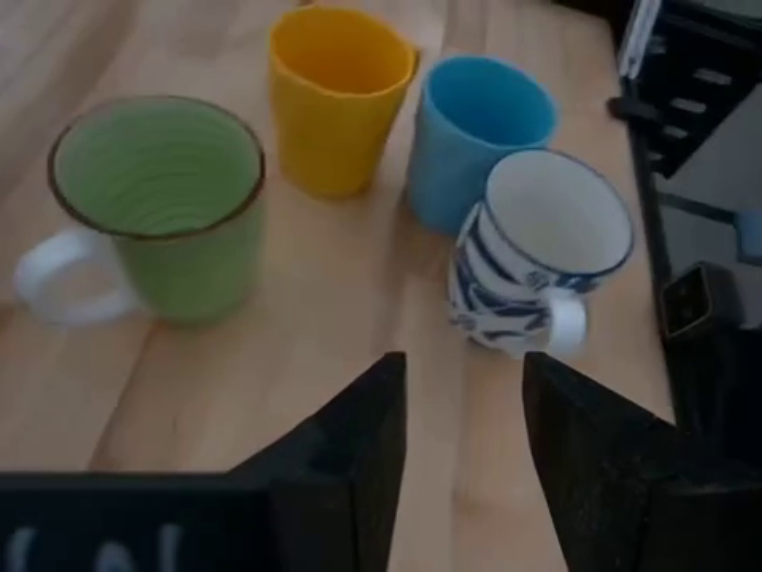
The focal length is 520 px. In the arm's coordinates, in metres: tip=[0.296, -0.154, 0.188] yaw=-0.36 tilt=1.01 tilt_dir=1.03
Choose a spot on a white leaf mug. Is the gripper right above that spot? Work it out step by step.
White leaf mug: pixel (538, 253)
Where the gripper would land: (342, 545)
Error right in the picture ≈ 0.076 m
Error up in the picture ≈ 0.126 m
Picture right, in the arm's axes = (cos(yaw), sin(yaw)) = (cos(-0.36), sin(-0.36)) = (0.936, -0.352)
Picture up, in the arm's axes = (-sin(yaw), cos(yaw)) = (0.352, 0.936)
Move = error right · picture right + error up · picture up = 0.076 · (0.936, -0.352) + 0.126 · (0.352, 0.936) = (0.115, 0.091) m
Goal = tip + move = (0.296, -0.154) + (0.115, 0.091) = (0.411, -0.063) m
Length of the move = √(0.115² + 0.091²) = 0.147 m
Lined up (within 0.02 m)? 0.147 ≥ 0.02, so no
